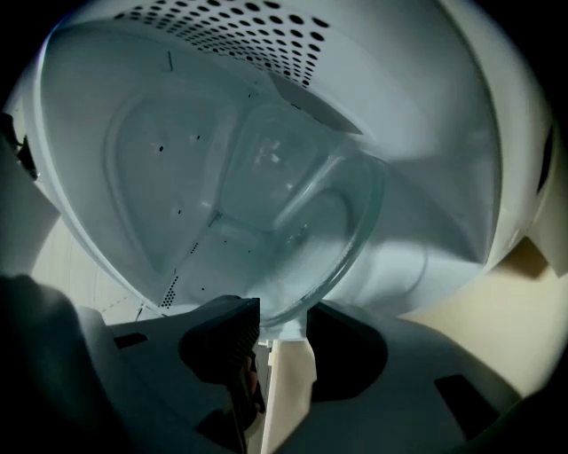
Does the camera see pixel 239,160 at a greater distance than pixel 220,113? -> yep
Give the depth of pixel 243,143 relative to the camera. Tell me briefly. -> 0.229 meters from the camera.
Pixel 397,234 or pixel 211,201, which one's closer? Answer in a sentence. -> It's pixel 397,234.
